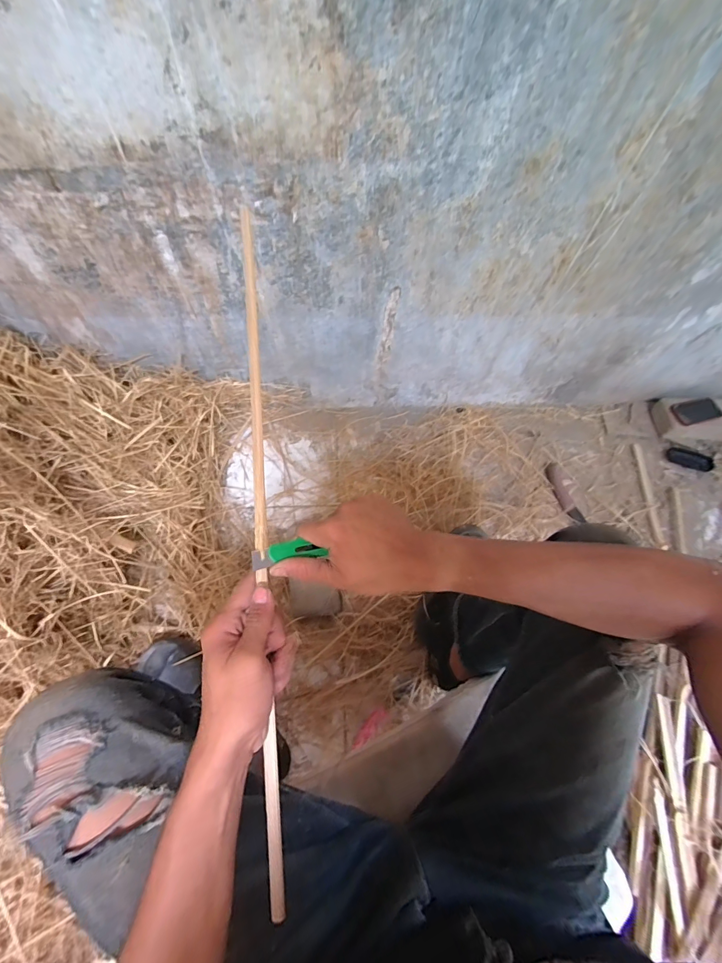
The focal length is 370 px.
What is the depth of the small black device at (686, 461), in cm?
103.9
